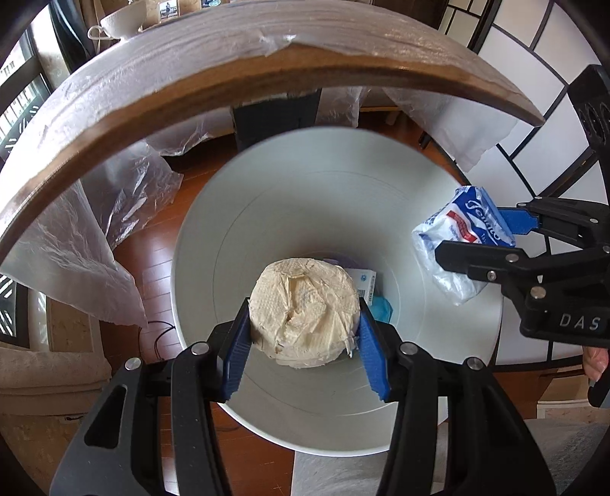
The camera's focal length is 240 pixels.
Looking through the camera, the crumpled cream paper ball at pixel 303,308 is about 4 in away.
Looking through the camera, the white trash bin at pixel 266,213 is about 10 in away.
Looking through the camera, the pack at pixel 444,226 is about 5 in away.
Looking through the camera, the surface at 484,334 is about 6 in away.
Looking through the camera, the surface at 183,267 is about 6 in away.
